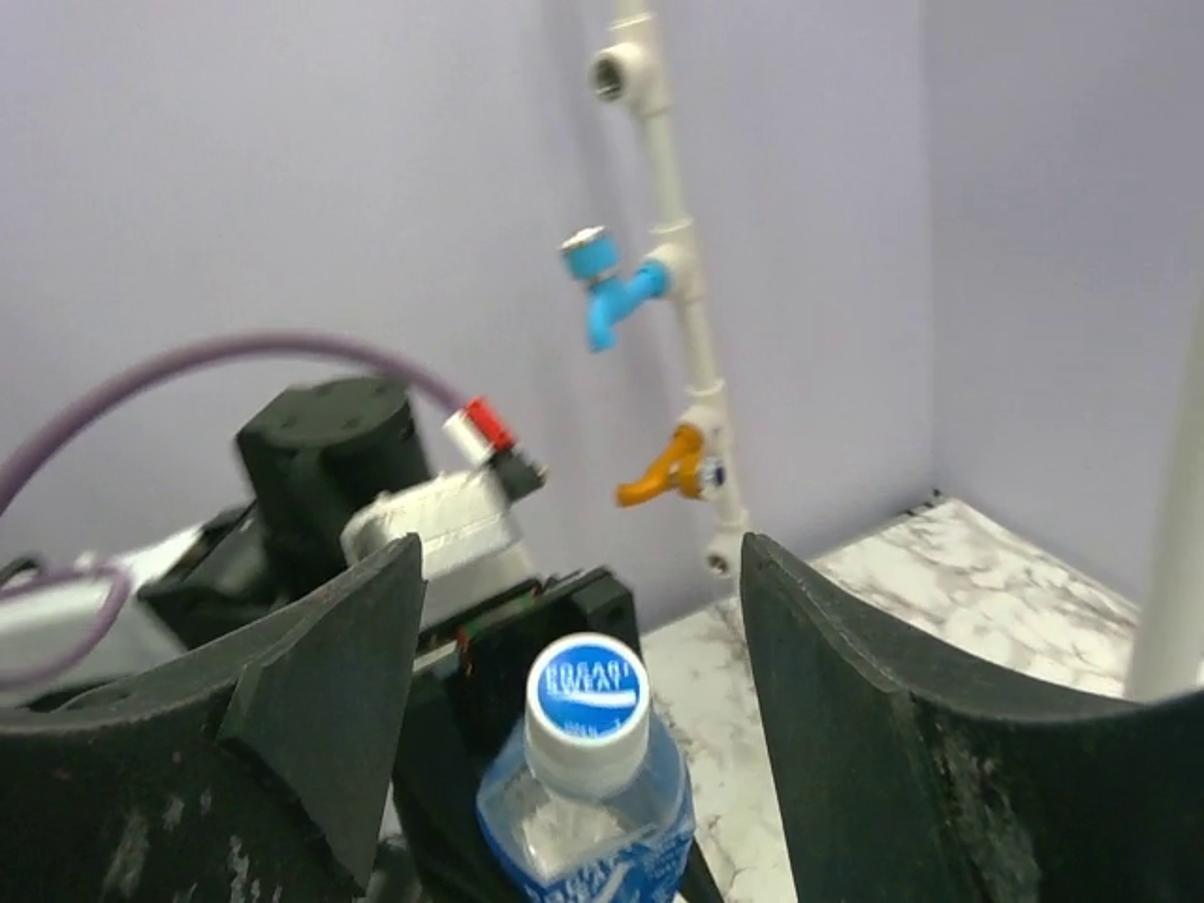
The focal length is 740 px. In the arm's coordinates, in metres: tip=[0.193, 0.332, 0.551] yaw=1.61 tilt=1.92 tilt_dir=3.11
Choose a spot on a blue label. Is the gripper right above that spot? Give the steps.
Blue label: pixel (591, 687)
Where the gripper would land: (618, 701)
Error right in the picture: about -0.006 m
Error up in the picture: about 0.002 m
Picture right, in the arm's axes = (cos(yaw), sin(yaw)) = (cos(1.61), sin(1.61)) = (-0.039, 0.999)
Picture up, in the arm's axes = (-sin(yaw), cos(yaw)) = (-0.999, -0.039)
Move = error right * picture right + error up * picture up = -0.006 * (-0.039, 0.999) + 0.002 * (-0.999, -0.039) = (-0.002, -0.006) m
Goal = tip + move = (0.193, 0.332) + (-0.002, -0.006) = (0.191, 0.326) m
Length of the move = sqrt((-0.002)^2 + (-0.006)^2) = 0.006 m
Lined up (within 0.02 m)? 0.006 < 0.02, so yes
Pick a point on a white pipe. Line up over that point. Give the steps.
White pipe: pixel (1169, 644)
Where the gripper would land: (618, 701)
Error right in the picture: about 0.214 m
Error up in the picture: about 0.110 m
Picture right, in the arm's axes = (cos(yaw), sin(yaw)) = (cos(1.61), sin(1.61)) = (-0.039, 0.999)
Picture up, in the arm's axes = (-sin(yaw), cos(yaw)) = (-0.999, -0.039)
Move = error right * picture right + error up * picture up = 0.214 * (-0.039, 0.999) + 0.110 * (-0.999, -0.039) = (-0.118, 0.209) m
Goal = tip + move = (0.193, 0.332) + (-0.118, 0.209) = (0.075, 0.541) m
Length of the move = sqrt((-0.118)^2 + 0.209^2) = 0.240 m
Lined up already (within 0.02 m)? 0.240 >= 0.02, so no
